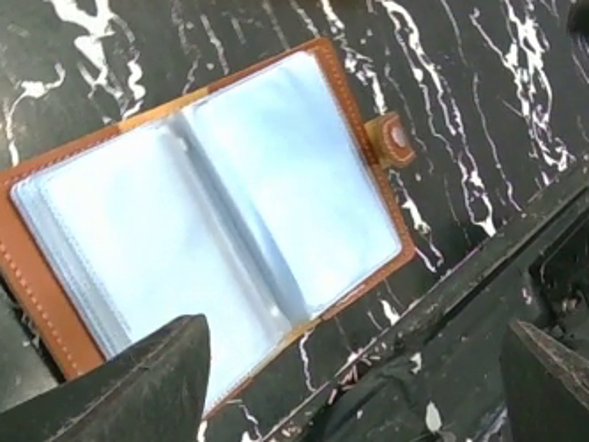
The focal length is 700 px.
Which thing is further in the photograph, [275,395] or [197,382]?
[275,395]

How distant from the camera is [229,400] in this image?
259mm

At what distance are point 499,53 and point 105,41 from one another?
0.277 m

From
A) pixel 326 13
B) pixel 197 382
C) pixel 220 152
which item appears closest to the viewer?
pixel 197 382

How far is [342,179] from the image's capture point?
0.288 metres

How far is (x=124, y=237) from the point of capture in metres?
0.234

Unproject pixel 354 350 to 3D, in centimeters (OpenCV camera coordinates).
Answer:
(2.7, 5.8, 30.7)

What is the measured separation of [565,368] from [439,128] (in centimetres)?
28.8

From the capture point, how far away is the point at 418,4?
39.1cm

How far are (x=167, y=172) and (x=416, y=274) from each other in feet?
0.492

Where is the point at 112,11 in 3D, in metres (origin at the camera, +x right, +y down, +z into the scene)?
(-0.065, -0.075, 0.260)

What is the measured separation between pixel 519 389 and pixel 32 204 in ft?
0.509

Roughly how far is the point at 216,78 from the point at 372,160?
73mm

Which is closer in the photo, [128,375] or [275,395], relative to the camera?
[128,375]

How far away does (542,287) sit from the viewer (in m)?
0.423

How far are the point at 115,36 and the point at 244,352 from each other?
0.123 meters

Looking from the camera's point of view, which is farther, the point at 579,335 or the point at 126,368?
the point at 579,335

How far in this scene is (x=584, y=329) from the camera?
1.459 ft

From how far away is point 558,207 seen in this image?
1.505 ft

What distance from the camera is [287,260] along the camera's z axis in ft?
0.897

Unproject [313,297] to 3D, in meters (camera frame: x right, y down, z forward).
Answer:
(0.008, 0.031, 0.279)

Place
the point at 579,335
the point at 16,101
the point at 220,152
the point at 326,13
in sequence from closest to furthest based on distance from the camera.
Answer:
the point at 16,101
the point at 220,152
the point at 326,13
the point at 579,335

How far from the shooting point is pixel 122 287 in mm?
231
